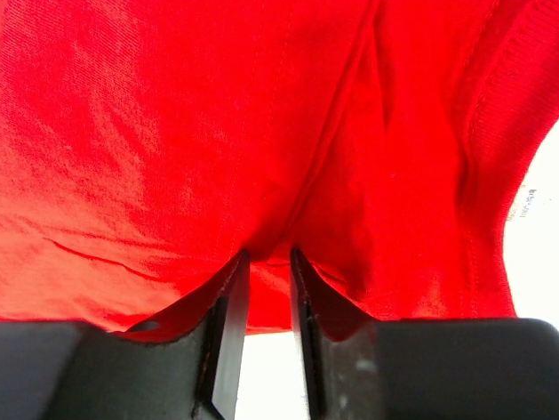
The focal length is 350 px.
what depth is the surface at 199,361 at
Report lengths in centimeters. It's about 7.0 cm away.
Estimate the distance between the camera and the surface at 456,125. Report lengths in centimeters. Roughly 9.6 cm from the viewpoint.
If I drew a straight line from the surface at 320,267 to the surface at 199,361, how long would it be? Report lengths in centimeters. Around 8.5 cm.
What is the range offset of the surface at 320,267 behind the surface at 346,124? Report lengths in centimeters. by 4.7 cm
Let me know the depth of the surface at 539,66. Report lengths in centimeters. Estimated at 7.5 cm.
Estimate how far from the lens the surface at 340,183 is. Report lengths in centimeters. Somewhere near 11.6 cm.
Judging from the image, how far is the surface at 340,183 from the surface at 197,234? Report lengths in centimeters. They're about 5.8 cm apart.
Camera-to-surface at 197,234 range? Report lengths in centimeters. It's roughly 13.6 cm from the lens.
